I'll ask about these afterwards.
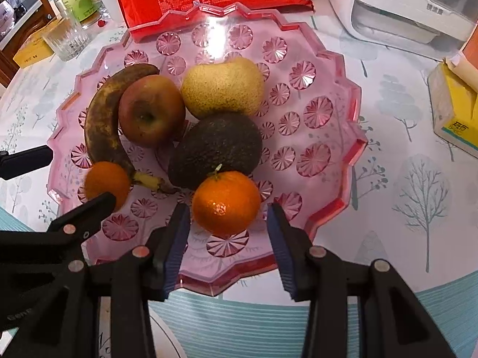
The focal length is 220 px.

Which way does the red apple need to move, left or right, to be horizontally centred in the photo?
right
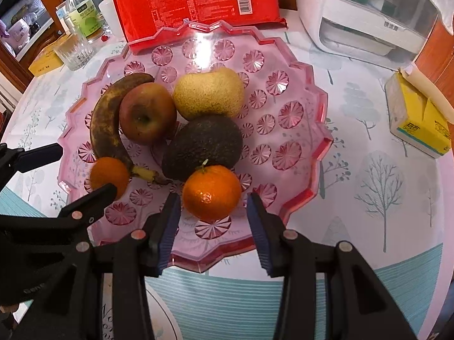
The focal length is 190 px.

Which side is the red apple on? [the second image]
left
